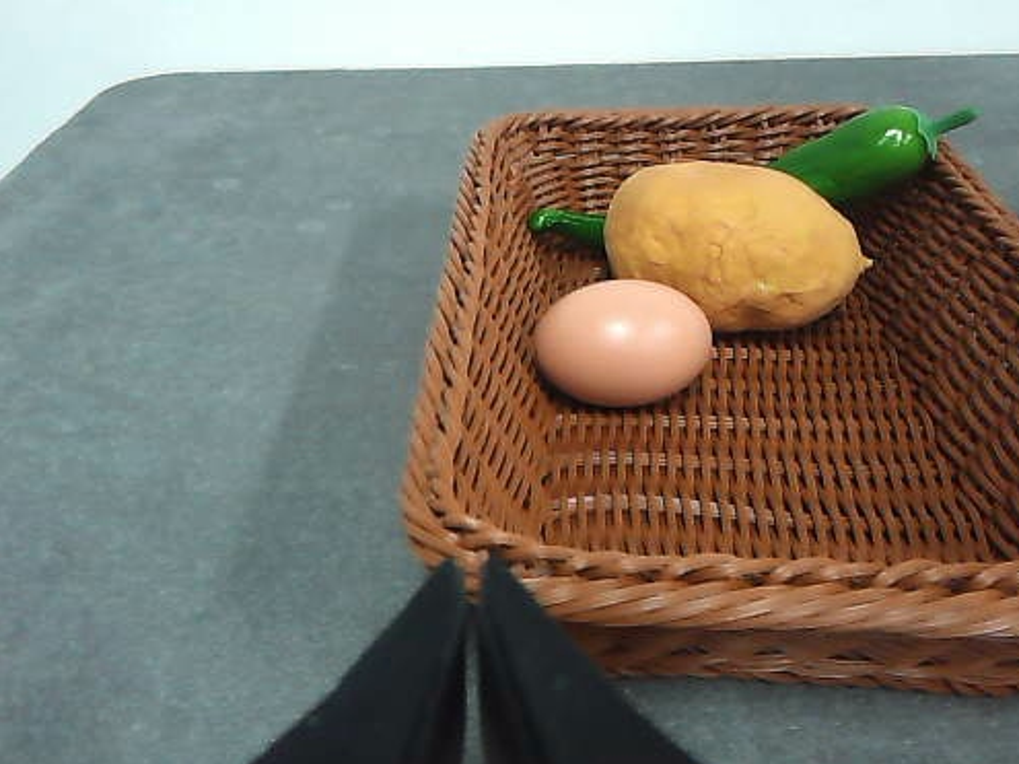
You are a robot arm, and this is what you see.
**need width of the pale egg
Give it in metres.**
A gripper closing on the pale egg needs an opening of about 0.059 m.

**Quick one: depth of the wicker basket in metres?**
The wicker basket appears at a camera distance of 0.300 m.

**Give the depth of the orange fruit relative to the camera. Give it in metres.**
The orange fruit sits 0.325 m from the camera.

**Out of the pale egg and the green pepper, which one is the farther away?**
Measured from the camera, the farther of the pale egg and the green pepper is the green pepper.

